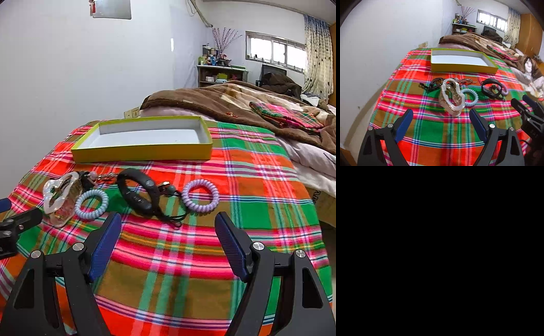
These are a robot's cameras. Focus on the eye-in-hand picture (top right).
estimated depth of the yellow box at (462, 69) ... 26 cm
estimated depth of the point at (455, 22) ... 172 cm
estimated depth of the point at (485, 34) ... 162 cm
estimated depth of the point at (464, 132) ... 13 cm
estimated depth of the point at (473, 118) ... 9 cm
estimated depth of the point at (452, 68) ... 26 cm
